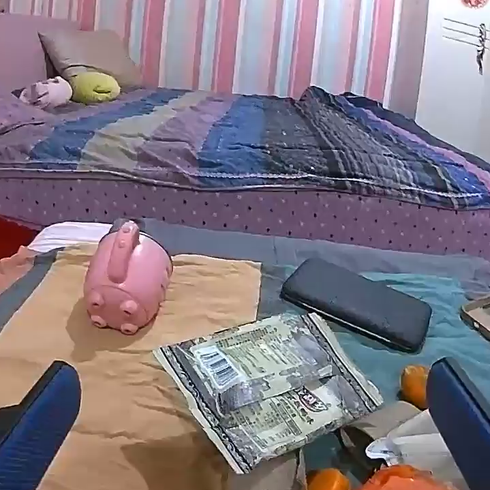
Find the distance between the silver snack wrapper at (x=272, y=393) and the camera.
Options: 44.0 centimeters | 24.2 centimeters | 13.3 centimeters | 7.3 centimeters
24.2 centimeters
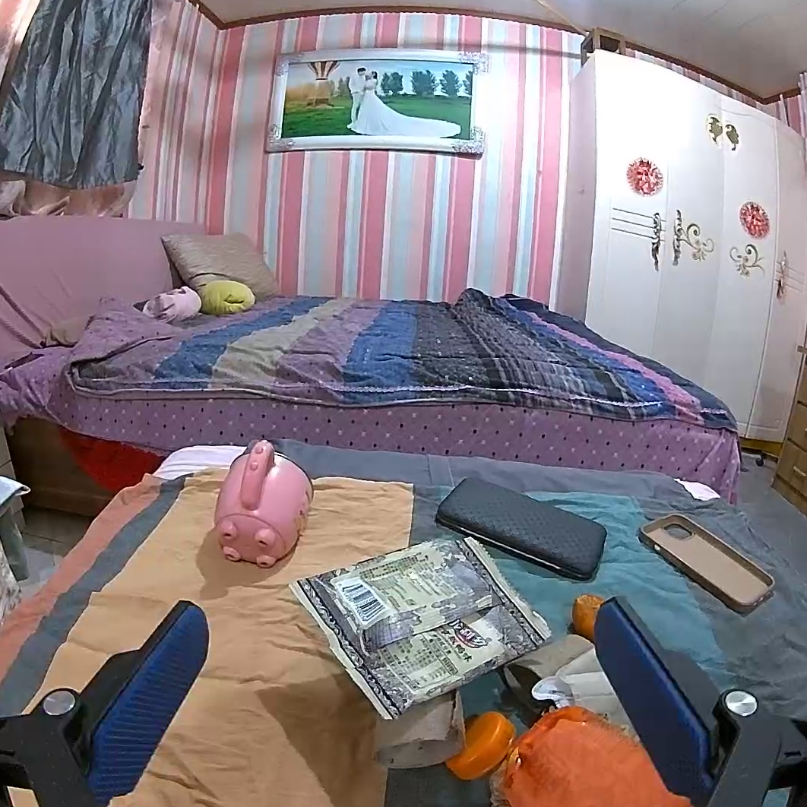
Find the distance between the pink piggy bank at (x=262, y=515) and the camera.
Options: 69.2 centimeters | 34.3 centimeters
34.3 centimeters
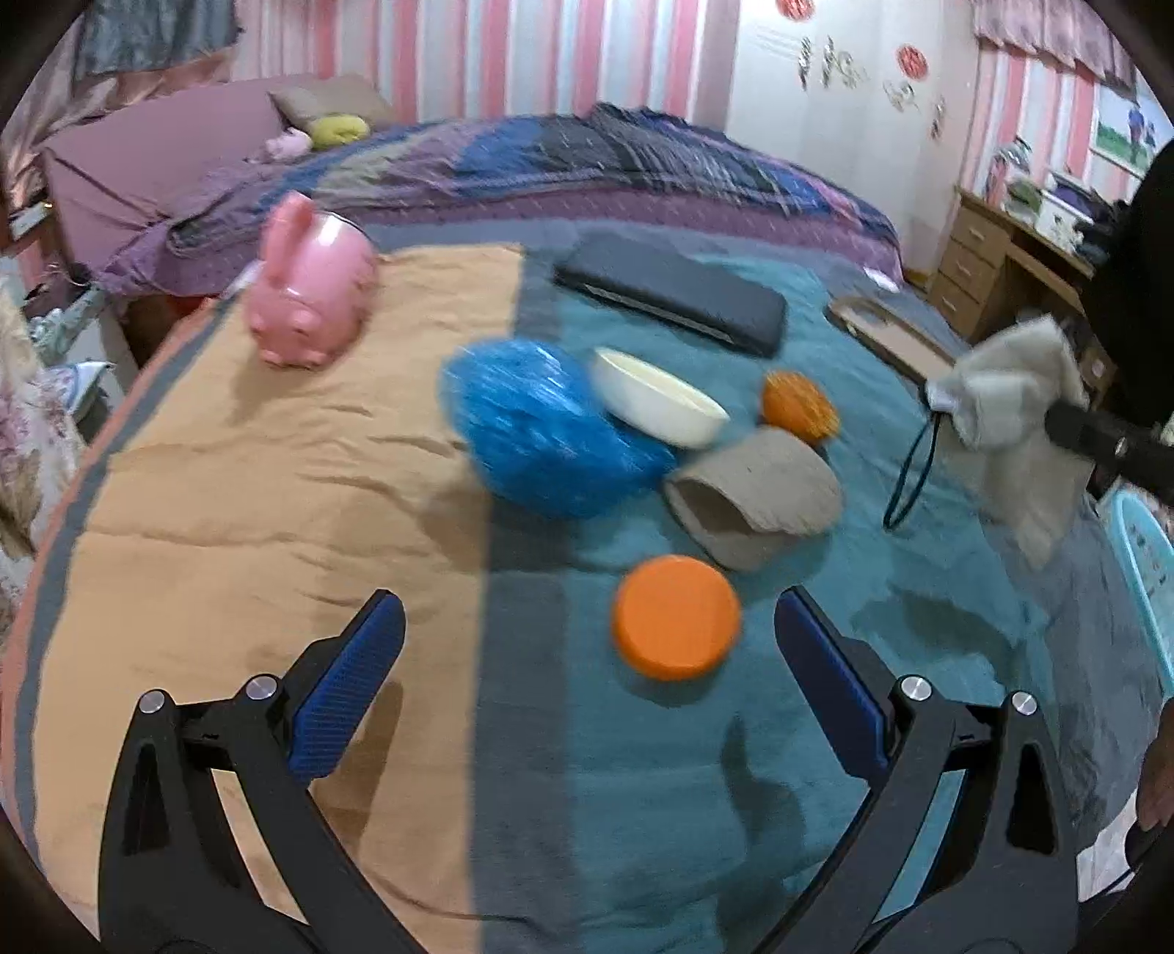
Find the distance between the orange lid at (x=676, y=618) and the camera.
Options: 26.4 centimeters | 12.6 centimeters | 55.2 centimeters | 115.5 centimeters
12.6 centimeters
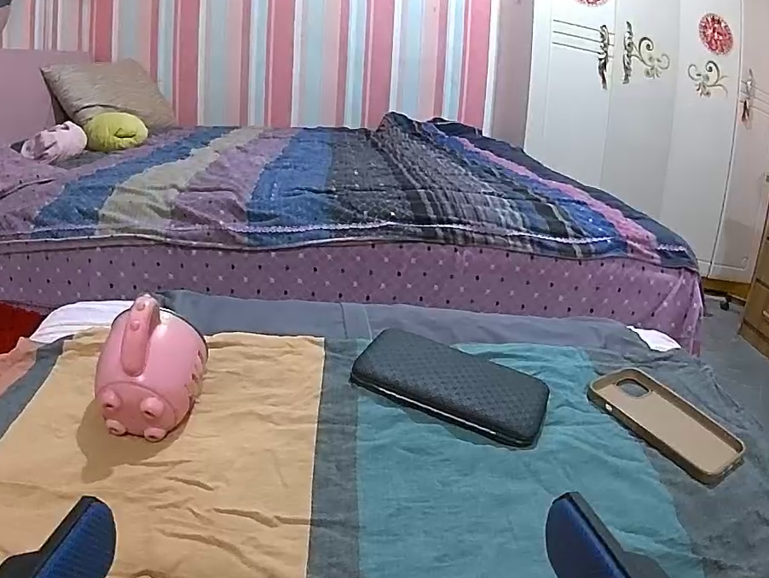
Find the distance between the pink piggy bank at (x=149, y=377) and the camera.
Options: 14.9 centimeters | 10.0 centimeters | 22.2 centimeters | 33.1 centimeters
33.1 centimeters
